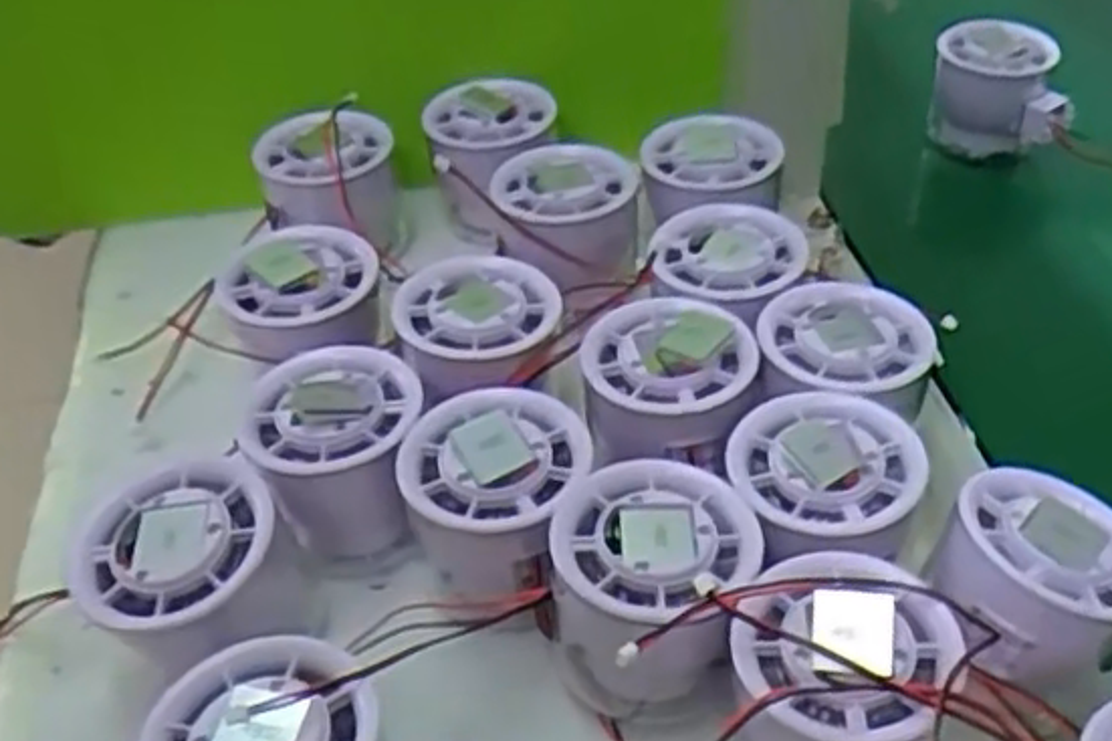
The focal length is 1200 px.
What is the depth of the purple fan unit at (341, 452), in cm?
39.1
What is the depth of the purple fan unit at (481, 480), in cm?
37.3
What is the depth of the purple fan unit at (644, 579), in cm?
34.8
